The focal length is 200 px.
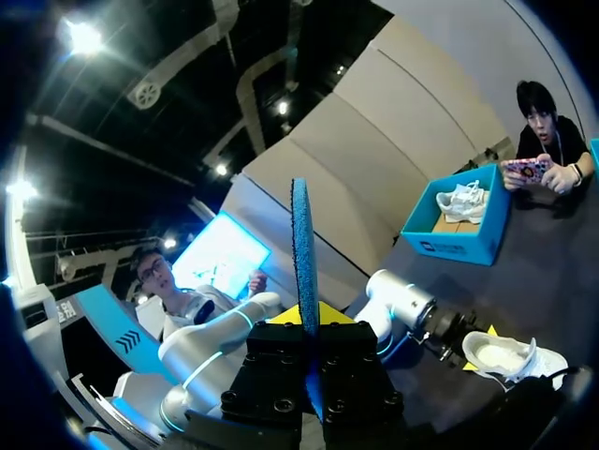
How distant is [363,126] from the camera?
204.8 cm

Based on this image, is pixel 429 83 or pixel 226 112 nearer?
pixel 429 83

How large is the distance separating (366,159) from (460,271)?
6.130 ft

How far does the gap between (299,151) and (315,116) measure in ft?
1.589

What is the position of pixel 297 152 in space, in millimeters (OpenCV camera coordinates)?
(-173, -858, 2045)

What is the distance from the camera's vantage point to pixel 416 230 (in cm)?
73.8

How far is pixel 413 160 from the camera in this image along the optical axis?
6.930ft

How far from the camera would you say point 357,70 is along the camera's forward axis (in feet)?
5.410

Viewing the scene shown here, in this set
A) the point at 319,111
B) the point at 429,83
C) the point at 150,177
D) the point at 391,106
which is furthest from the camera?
the point at 150,177

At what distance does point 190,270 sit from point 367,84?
2.654 meters

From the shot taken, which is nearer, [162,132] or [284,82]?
[162,132]

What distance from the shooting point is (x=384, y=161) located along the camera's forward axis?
6.922ft

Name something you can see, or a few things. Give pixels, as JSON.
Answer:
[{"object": "shoe", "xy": [510, 360]}, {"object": "insole", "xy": [301, 244]}]

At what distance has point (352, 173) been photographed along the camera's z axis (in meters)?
2.127

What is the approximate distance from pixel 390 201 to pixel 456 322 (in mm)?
2041

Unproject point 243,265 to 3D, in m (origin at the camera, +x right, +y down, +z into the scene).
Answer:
(-0.643, 0.327, 1.740)

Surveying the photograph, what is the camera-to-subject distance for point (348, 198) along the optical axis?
6.939 ft

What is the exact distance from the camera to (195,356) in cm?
25.9
